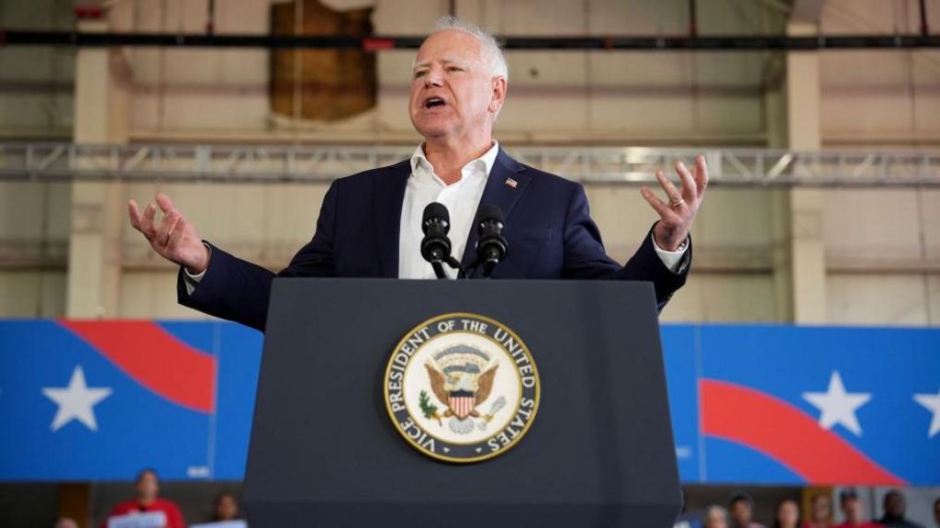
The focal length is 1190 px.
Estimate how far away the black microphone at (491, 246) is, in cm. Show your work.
Opposite edges: (493, 206), (488, 277)
Real span across the view ≈ 9.1 cm
Span in the image = √((493 − 488)² + (277 − 206)²) = 71 px
Depth = focal length × real span ÷ span in the image = 1190 × 9.1 ÷ 71 = 152.5 cm
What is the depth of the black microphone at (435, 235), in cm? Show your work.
Opposite edges: (436, 202), (436, 277)
Real span across the view ≈ 9.7 cm
Span in the image = 277 − 202 = 75 px
Depth = focal length × real span ÷ span in the image = 1190 × 9.7 ÷ 75 = 153.9 cm
